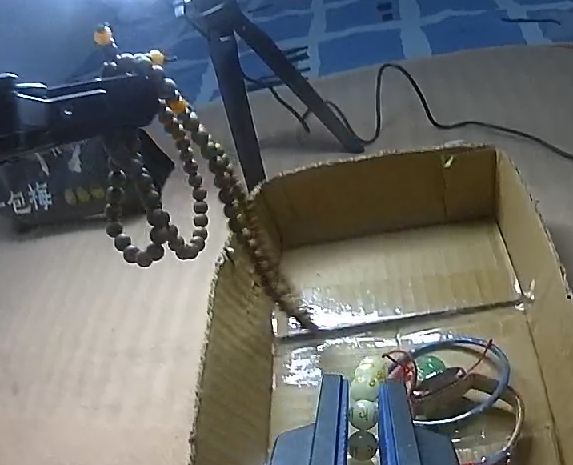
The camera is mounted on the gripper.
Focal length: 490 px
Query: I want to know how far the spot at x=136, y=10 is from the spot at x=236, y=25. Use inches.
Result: 36.1
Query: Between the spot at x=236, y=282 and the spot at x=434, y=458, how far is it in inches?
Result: 8.4
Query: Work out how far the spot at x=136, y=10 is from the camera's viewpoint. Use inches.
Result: 43.1
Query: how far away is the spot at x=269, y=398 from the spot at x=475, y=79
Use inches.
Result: 14.7
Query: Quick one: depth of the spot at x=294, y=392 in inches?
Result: 10.8
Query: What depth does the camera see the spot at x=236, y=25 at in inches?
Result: 13.5
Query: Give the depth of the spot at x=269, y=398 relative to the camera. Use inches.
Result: 10.8
